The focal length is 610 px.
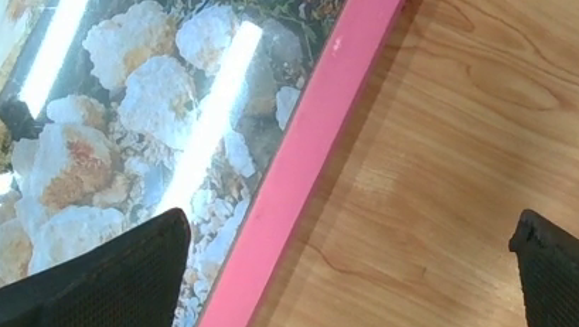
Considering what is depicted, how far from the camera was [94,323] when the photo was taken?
0.348ft

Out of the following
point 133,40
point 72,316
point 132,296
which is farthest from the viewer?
point 133,40

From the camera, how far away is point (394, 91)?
0.28 m

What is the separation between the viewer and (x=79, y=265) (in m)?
0.11

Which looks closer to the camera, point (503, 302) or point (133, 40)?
point (503, 302)

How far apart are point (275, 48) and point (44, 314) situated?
0.659 ft

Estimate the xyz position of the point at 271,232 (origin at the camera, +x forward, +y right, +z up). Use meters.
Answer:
(0.282, -0.007, -0.031)

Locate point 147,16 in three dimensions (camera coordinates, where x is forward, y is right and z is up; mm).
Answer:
(291, -64, 68)

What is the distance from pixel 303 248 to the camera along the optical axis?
295mm

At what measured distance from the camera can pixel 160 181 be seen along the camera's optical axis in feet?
0.98

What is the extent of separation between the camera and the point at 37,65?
1.011 feet

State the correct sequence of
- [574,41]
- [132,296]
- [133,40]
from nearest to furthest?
[132,296], [574,41], [133,40]

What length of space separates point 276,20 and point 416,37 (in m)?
0.06

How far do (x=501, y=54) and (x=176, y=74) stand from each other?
149 millimetres

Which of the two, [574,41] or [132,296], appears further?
[574,41]

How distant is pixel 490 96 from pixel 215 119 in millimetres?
126

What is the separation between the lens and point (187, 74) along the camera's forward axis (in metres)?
0.29

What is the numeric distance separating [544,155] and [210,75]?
15.6 centimetres

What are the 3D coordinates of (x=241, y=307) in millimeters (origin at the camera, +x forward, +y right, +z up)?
(291, -21, -67)

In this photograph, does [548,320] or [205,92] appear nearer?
[548,320]

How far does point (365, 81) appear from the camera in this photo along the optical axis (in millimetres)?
268

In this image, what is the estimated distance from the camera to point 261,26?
0.28 metres

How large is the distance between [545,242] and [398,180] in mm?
164
